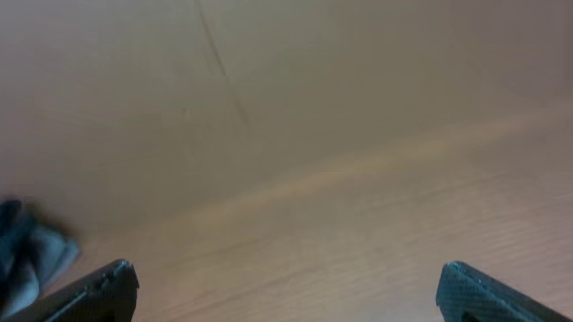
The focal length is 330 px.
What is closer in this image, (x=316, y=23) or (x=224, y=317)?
(x=224, y=317)

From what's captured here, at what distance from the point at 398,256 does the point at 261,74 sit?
39.3cm

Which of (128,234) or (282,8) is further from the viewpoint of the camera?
(128,234)

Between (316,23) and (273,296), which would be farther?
(316,23)

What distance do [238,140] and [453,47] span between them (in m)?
0.45

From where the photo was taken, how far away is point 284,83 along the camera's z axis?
0.62 m

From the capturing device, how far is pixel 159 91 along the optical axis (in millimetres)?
613

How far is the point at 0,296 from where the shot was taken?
0.58 m

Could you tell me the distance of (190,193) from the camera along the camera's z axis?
28.75 inches

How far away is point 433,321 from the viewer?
0.34 metres

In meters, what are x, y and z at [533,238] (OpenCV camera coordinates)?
(0.288, 0.090, 0.374)

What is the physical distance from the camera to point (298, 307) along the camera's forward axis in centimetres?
40.9

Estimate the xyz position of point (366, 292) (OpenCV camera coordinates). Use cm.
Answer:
(9.7, 16.0, 39.3)

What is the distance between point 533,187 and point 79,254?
0.85 m

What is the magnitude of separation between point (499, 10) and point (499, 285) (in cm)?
66.8

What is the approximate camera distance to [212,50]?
58.2cm

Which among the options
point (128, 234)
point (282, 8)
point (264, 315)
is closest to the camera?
point (264, 315)

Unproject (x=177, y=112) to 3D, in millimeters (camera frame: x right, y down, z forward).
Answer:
(-214, -95, 636)

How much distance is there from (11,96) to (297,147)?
0.55m

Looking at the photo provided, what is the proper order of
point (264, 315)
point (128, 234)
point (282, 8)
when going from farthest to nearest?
point (128, 234) > point (282, 8) > point (264, 315)

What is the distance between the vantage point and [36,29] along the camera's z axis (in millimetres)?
545

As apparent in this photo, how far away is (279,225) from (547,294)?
360mm

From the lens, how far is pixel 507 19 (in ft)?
1.90
